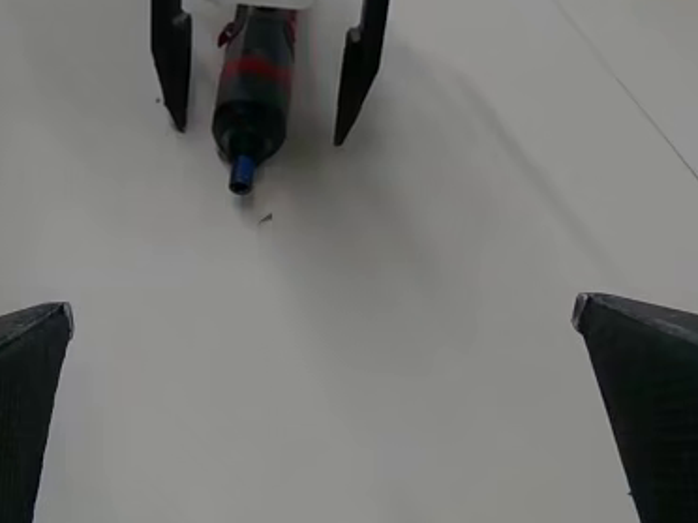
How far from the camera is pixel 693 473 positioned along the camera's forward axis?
0.081 m

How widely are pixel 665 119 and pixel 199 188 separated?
0.842ft

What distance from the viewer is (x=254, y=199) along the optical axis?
327 millimetres

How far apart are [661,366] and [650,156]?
1.116ft

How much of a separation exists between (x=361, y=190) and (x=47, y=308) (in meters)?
0.254

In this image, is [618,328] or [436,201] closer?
[618,328]

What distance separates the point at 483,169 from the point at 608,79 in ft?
0.375

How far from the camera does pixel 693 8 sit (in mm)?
486

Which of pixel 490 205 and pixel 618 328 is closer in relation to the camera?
pixel 618 328

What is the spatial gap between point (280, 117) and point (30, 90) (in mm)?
122

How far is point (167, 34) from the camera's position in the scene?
0.297 m

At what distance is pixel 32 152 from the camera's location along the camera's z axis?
0.315m

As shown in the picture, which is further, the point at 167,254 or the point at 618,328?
the point at 167,254

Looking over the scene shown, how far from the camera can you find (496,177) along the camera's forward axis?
366 millimetres

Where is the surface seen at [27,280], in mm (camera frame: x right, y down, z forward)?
(-129, 8, 283)

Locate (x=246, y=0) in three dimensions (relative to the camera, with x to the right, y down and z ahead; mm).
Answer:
(-33, -83, 233)

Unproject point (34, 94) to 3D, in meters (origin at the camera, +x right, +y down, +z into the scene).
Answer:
(-0.148, -0.079, 0.332)

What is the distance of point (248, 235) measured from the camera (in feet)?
1.038

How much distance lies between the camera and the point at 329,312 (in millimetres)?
305

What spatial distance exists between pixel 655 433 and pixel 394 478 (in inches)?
7.58

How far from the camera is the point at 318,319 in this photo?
0.992 ft
